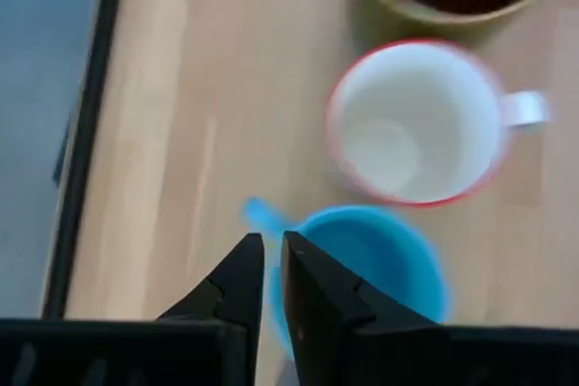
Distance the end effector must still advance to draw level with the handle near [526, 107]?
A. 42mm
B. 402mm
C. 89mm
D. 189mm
C.
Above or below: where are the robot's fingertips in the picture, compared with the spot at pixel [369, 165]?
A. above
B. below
B.
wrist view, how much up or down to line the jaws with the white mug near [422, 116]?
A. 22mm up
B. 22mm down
A.
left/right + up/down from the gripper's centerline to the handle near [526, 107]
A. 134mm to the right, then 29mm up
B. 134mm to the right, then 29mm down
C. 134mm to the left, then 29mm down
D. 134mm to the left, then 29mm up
A.
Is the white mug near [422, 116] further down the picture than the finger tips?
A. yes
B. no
B.
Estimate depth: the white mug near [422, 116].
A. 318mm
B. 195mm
B.
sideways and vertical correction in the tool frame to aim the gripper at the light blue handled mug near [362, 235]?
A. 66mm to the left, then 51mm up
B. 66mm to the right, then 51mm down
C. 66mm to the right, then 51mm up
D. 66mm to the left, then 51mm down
B.
